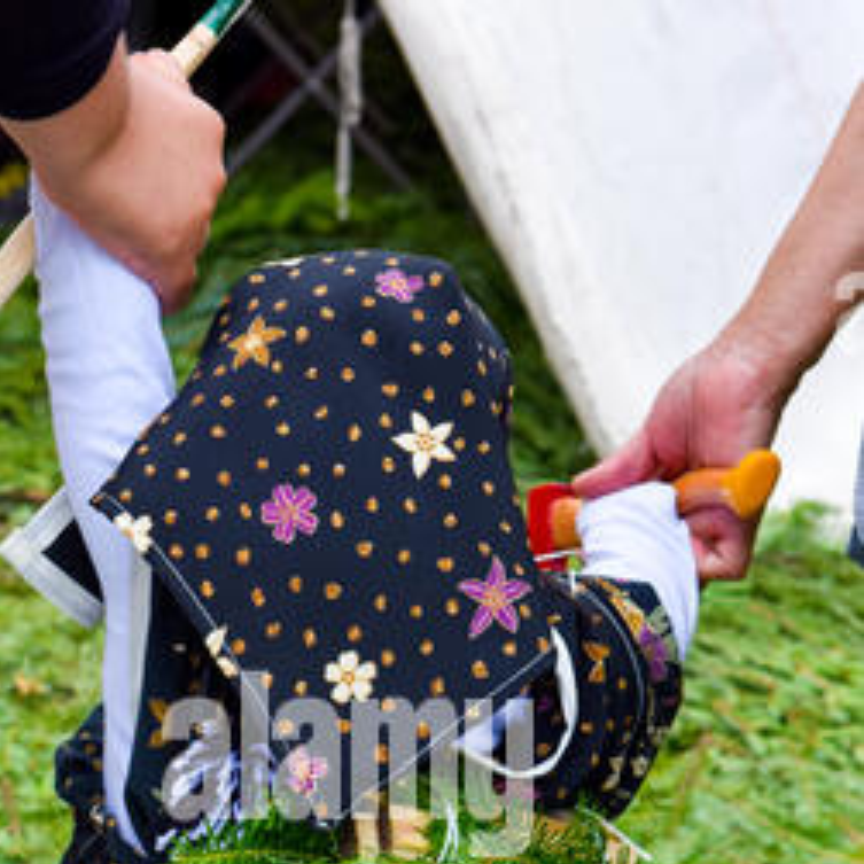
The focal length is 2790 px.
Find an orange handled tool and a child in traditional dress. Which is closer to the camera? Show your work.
Orange handled tool: at (690, 497), depth ≈ 166.7 cm
Child in traditional dress: at (339, 607), depth ≈ 145.5 cm
Comparison: 145.5 < 166.7
Answer: child in traditional dress
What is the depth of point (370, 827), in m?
1.499
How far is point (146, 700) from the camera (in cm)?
151.1
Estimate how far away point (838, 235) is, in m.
1.758
